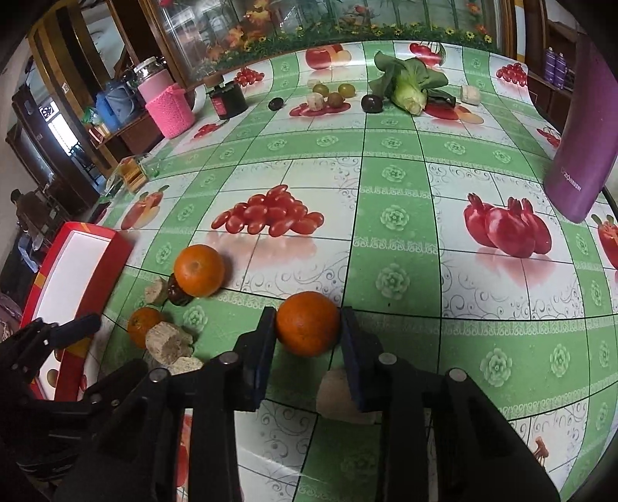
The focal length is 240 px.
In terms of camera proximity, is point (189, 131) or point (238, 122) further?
point (189, 131)

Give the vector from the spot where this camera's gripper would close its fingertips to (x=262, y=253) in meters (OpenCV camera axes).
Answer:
(-0.032, -0.037, 0.034)

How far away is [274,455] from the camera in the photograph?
3.49 inches

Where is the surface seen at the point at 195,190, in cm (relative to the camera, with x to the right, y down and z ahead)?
(-12.2, -7.0, 23.4)

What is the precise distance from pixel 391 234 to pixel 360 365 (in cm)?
9.7

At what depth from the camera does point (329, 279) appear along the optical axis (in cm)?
14.1

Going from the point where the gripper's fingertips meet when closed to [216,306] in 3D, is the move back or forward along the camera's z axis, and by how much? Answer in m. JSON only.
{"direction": "forward", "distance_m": 0.019}

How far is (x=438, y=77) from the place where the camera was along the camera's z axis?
0.220 meters

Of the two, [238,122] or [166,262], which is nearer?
[166,262]

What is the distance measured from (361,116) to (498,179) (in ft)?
0.576

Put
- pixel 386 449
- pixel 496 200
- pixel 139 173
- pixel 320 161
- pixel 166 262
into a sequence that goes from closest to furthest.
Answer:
pixel 386 449, pixel 496 200, pixel 166 262, pixel 320 161, pixel 139 173

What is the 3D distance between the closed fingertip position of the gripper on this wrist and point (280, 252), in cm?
5.2

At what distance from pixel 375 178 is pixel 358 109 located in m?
0.153

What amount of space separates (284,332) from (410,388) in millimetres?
62

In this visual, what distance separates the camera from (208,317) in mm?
145

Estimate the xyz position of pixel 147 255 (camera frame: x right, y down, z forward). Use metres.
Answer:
(-0.156, 0.001, 0.196)

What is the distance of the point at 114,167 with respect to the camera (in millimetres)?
1483

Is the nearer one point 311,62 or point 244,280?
point 244,280

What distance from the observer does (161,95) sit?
0.303 metres

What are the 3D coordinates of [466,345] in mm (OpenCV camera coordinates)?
(86, 49, 100)

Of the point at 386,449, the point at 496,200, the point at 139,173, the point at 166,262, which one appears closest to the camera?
the point at 386,449

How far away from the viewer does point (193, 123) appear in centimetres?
39.2

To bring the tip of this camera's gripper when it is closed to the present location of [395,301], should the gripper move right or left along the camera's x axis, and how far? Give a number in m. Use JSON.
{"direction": "right", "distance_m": 0.049}

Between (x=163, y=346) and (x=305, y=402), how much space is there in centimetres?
8.6

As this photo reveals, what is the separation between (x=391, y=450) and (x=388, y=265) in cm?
10.9

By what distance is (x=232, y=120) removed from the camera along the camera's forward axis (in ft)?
1.112

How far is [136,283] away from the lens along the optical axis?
0.591 ft
